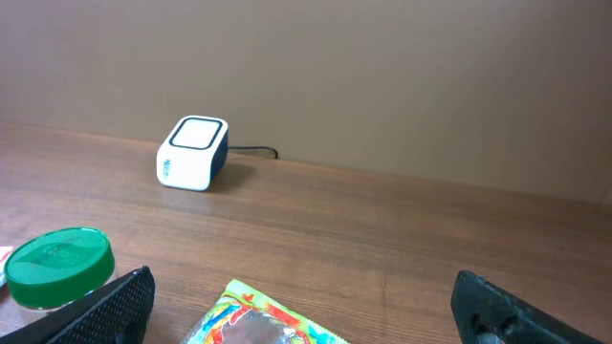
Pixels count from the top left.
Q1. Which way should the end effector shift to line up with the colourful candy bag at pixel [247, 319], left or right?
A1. Left

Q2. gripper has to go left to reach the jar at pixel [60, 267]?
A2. Yes

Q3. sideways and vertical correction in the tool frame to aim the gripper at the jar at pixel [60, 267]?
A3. 176 millimetres to the left, then 84 millimetres down

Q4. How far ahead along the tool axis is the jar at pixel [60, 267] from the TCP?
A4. About 100 millimetres

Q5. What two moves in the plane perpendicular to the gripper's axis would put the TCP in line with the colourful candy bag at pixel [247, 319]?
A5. 47 millimetres to the left, then 146 millimetres down

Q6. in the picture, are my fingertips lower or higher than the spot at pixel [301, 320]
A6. Higher

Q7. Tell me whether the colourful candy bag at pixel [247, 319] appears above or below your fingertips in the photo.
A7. Below

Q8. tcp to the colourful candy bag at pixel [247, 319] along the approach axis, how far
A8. About 108 millimetres

